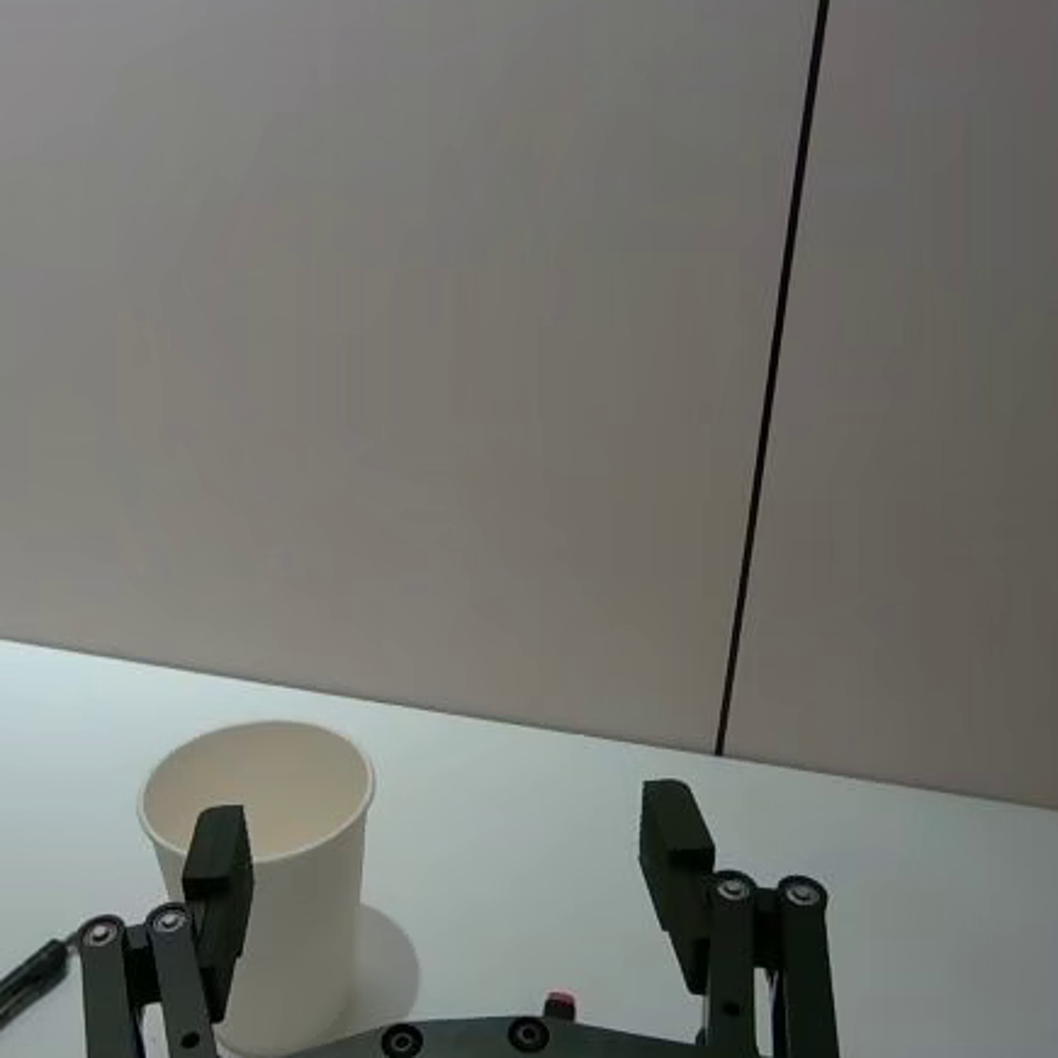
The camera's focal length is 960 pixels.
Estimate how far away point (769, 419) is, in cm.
47.9
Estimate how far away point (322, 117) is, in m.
0.483
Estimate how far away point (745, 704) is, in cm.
54.3
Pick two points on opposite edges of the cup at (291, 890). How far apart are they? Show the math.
Physical size ≈ 13.0 cm
Endpoints: (230, 726), (339, 1017)
Size in pixels = √((339 − 230)² + (1017 − 726)²) = 311 px
